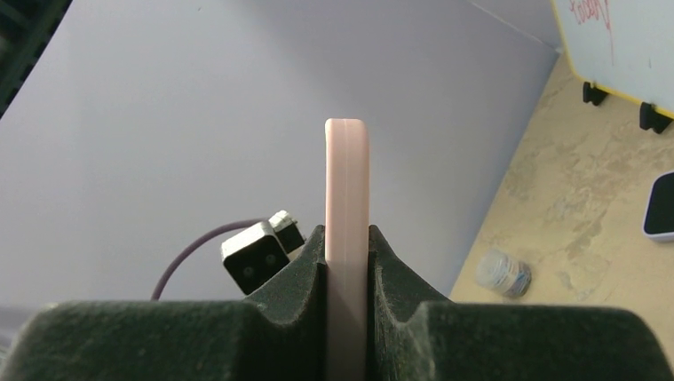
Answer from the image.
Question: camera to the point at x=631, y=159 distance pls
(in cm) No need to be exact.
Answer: 44 cm or so.

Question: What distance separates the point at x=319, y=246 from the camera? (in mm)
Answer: 117 mm from the camera.

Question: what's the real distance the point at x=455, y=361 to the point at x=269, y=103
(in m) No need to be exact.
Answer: approx 0.77 m

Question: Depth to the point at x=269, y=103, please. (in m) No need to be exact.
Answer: Maybe 0.77 m.

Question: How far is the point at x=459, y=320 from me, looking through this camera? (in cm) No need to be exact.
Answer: Somewhere near 3 cm.

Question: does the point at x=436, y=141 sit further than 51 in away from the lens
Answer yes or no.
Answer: no

